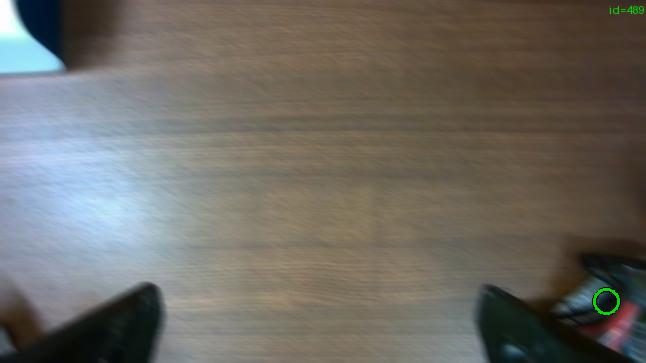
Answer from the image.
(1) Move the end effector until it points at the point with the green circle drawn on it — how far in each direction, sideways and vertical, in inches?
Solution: 9.4 right, 5.3 down
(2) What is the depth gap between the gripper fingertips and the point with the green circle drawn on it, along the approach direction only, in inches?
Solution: 5.3
